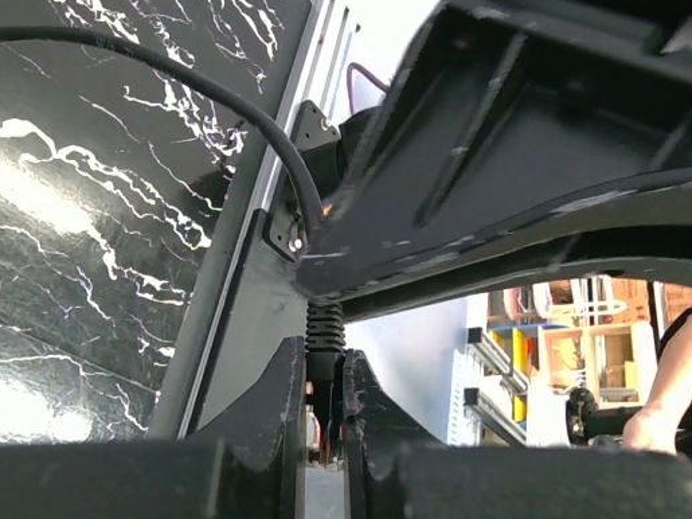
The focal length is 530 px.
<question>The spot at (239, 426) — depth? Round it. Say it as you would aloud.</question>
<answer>eight centimetres</answer>
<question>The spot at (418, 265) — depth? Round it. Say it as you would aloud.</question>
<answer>twelve centimetres</answer>
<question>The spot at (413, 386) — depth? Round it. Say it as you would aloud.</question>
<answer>seventy-three centimetres</answer>
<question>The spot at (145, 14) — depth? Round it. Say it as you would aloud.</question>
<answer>forty-six centimetres</answer>
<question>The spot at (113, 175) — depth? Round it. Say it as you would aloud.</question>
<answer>forty centimetres</answer>
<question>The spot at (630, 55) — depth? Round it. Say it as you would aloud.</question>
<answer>eleven centimetres</answer>
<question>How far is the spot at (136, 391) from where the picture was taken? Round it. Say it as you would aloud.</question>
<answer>thirty-eight centimetres</answer>
